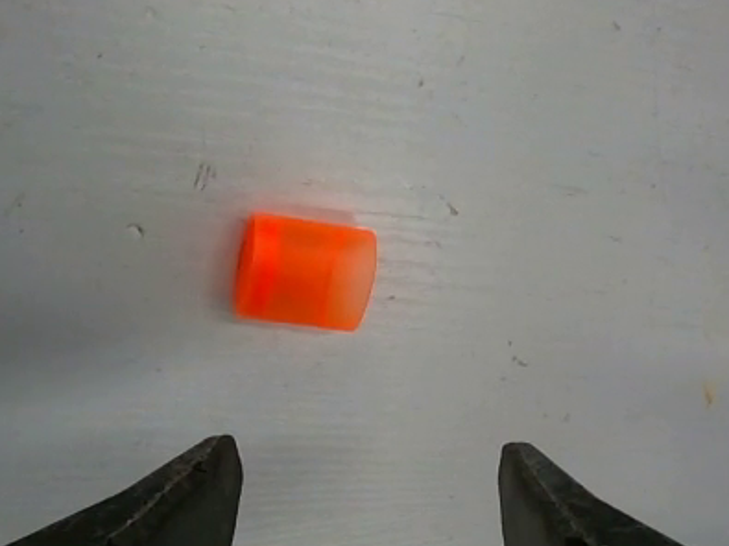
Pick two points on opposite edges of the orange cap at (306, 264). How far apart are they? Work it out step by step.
Real span ≈ 2.5 cm
Opposite edges: (298, 323), (313, 223)
Span in the image = √((313 - 298)² + (323 - 223)²) = 101 px
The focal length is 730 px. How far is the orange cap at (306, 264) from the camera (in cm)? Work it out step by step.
Depth = focal length · real span / span in the image = 730 · 2.5 / 101 = 18.1 cm
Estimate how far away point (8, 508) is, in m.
0.186
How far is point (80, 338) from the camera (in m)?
0.174
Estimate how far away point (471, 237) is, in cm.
20.2
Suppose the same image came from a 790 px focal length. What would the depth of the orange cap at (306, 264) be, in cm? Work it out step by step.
Depth = focal length · real span / span in the image = 790 · 2.5 / 101 = 19.6 cm
